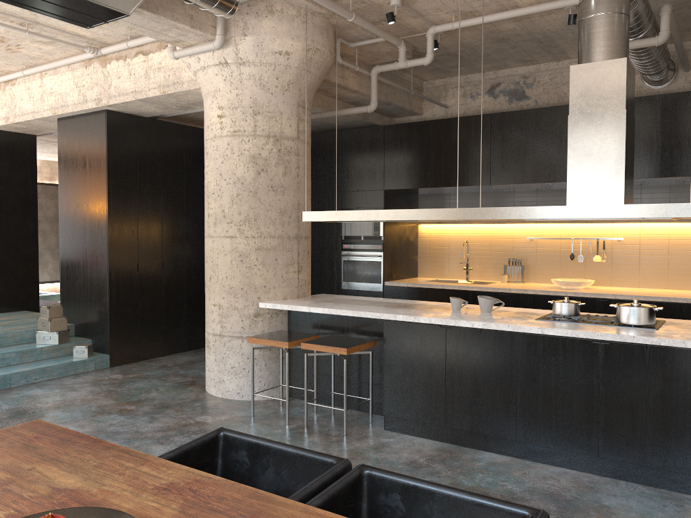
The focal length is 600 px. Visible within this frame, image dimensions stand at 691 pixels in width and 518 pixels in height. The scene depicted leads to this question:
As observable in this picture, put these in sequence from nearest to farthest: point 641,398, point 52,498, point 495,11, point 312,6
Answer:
point 52,498 → point 641,398 → point 312,6 → point 495,11

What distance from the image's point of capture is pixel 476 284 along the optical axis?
754cm

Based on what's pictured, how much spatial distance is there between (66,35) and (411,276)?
5233 mm

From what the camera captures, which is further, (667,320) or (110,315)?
(110,315)

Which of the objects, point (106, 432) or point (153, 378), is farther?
point (153, 378)

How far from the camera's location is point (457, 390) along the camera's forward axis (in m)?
4.46

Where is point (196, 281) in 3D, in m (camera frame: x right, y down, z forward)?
(-2.03, 0.31, 8.13)

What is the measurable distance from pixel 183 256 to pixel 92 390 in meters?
2.38

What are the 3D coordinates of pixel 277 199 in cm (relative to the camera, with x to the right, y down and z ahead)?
(-65, -56, 567)

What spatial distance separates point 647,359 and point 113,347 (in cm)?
573

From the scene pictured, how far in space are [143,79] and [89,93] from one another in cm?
96

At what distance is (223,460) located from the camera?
2570 millimetres

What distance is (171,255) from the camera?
7.76m

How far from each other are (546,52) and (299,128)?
136 inches

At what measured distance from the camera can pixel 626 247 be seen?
724 cm

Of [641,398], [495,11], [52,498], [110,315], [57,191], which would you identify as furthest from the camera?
[57,191]

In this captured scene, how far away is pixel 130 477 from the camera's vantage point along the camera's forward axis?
2036 millimetres

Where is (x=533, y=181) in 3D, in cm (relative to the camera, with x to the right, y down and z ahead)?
(215, -89, 683)

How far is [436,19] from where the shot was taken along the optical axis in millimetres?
6149

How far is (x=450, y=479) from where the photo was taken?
12.7ft

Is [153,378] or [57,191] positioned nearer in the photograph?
[153,378]

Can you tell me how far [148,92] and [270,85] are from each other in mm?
1559

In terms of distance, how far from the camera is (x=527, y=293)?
22.7 feet
